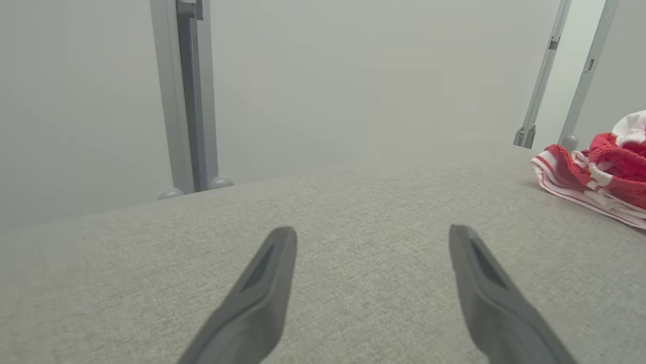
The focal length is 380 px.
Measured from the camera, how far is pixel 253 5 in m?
0.590

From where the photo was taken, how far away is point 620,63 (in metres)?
0.921

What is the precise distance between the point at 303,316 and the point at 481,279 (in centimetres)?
11.7

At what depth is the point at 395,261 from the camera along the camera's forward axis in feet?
0.733

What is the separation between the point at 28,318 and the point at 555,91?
4.188ft

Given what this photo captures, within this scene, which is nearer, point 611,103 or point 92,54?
point 92,54

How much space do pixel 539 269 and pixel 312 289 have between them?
14.1 cm

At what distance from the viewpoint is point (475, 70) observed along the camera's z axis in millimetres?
908

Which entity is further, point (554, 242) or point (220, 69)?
point (220, 69)

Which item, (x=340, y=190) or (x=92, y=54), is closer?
(x=340, y=190)

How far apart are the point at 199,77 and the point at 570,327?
560mm

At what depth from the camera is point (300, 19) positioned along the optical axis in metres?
0.634

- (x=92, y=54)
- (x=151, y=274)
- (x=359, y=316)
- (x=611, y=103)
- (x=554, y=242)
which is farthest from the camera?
(x=611, y=103)

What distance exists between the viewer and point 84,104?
51.4cm

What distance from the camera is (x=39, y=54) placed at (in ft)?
1.546

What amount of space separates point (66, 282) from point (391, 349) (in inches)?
6.51

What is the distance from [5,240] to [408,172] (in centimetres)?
30.9

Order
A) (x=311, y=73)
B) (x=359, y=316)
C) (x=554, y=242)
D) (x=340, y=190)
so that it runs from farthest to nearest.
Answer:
(x=311, y=73), (x=340, y=190), (x=554, y=242), (x=359, y=316)

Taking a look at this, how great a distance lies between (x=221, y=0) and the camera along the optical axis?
0.566 m

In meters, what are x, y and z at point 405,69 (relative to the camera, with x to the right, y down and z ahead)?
(0.169, -0.230, 0.788)

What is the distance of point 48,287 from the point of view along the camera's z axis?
203 millimetres

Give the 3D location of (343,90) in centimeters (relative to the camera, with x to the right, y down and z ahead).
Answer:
(4.0, -16.9, 73.0)

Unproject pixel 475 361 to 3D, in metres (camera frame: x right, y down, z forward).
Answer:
(0.066, 0.078, 0.155)
